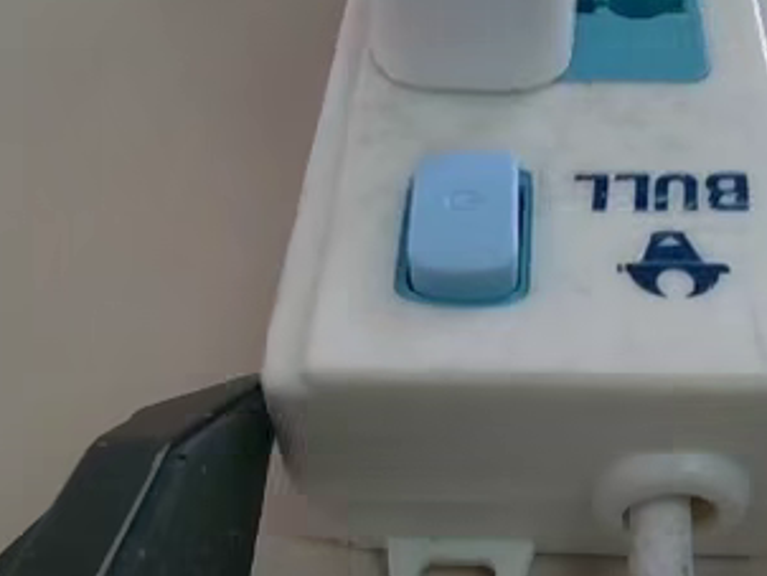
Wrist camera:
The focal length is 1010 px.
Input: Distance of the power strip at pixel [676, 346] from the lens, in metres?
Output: Close to 0.088 m.
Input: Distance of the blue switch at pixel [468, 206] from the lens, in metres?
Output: Close to 0.094 m.
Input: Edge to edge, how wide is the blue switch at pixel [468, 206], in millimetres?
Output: Best guess: 11 mm.
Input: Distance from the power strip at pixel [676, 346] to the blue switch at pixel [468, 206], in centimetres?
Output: 2.3 cm
